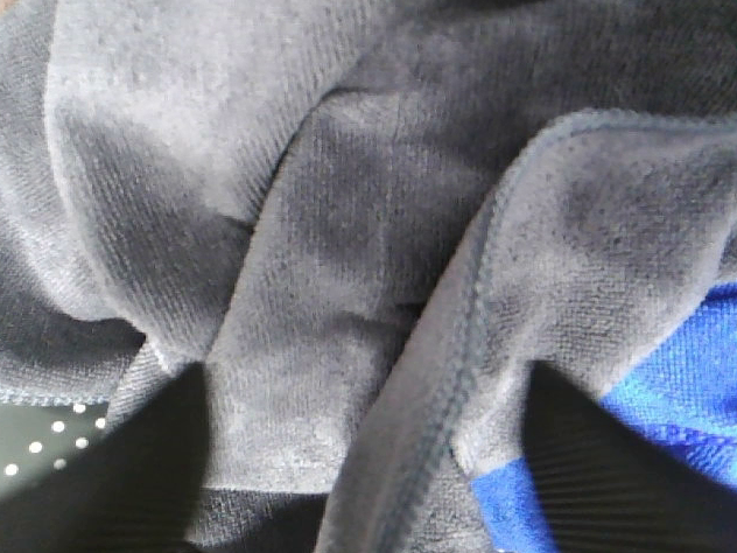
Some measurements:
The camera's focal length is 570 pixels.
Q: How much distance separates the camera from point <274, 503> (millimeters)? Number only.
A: 191
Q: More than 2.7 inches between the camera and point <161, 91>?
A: Yep.
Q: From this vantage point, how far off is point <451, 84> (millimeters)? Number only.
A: 122
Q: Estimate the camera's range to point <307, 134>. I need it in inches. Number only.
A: 4.7
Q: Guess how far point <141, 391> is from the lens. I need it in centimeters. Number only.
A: 16.7
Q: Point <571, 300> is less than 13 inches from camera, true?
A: Yep.
